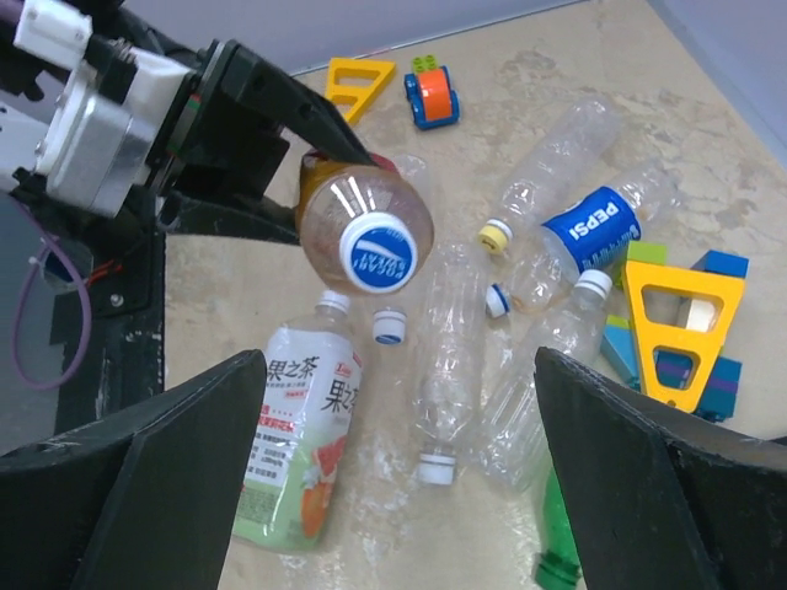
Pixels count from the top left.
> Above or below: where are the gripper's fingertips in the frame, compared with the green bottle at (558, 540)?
Above.
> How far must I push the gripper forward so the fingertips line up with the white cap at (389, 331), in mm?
183 mm.
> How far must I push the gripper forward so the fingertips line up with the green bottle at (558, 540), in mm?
11 mm.
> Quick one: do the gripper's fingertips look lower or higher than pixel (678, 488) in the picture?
Higher.
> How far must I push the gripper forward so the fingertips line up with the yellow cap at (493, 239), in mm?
269 mm.
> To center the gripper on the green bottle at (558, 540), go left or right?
Right.
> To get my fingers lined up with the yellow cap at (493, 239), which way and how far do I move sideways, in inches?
Right: 3.5 in.
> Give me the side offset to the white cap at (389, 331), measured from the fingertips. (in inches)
Left: 0.5 in.
